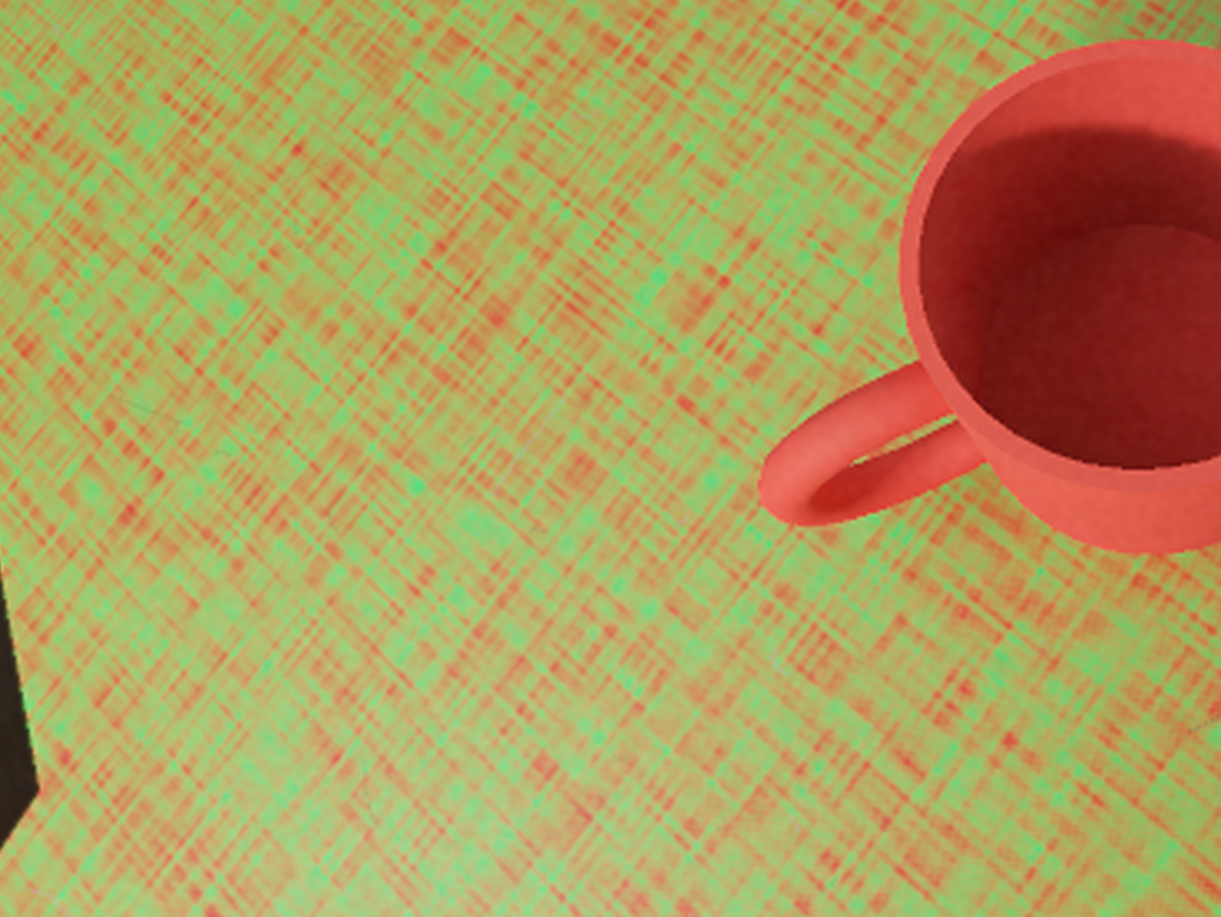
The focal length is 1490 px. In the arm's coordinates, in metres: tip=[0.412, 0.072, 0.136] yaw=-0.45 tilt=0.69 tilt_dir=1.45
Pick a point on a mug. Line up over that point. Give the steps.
Mug: pixel (1116, 306)
Where the gripper would land if it went straight down: (1008, 703)
Offset right in the image ≈ 0.024 m
Offset up in the image ≈ 0.076 m
Image right, in the arm's axes = (cos(yaw), sin(yaw)) = (cos(-0.45), sin(-0.45)) = (0.900, -0.435)
Image up, in the arm's axes = (-sin(yaw), cos(yaw)) = (0.435, 0.900)
Move = offset right × image right + offset up × image up = 0.024 × (0.900, -0.435) + 0.076 × (0.435, 0.900) = (0.055, 0.058) m
Goal = tip + move = (0.412, 0.072) + (0.055, 0.058) = (0.467, 0.130) m
Length of the move = √(0.055² + 0.058²) = 0.080 m
Lined up before moving (within 0.02 m)? 0.080 ≥ 0.02, so no
